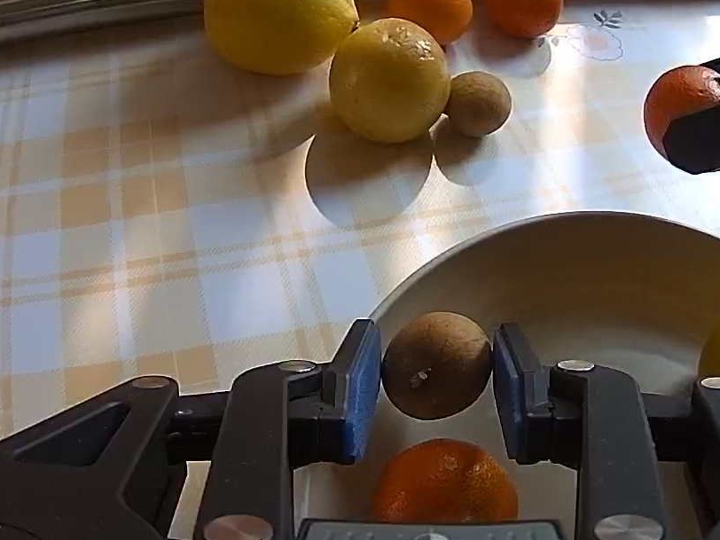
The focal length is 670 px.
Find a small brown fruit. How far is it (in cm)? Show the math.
Pixel: (437, 365)
Opposite edges: (437, 311), (437, 419)
Size in the image = 419 - 311 = 108 px
Real size ~ 2.5 cm
Distance = focal length * real size / size in the image = 670 * 2.5 / 108 = 15.5 cm
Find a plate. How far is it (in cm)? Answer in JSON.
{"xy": [588, 263], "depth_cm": 21.6}
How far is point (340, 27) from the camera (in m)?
0.257
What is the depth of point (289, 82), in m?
0.275
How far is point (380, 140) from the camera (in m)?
0.251
